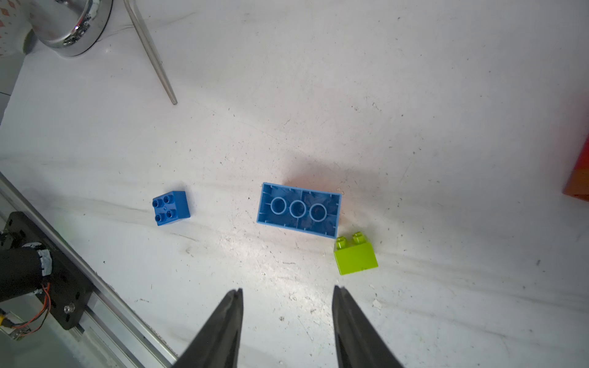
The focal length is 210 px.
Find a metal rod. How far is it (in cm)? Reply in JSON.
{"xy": [149, 51], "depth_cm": 27.8}
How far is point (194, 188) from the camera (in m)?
0.25
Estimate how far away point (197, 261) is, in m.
0.24
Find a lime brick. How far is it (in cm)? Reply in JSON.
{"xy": [355, 256], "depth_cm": 17.1}
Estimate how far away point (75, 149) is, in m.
0.31
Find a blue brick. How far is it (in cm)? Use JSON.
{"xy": [299, 210], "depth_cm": 16.8}
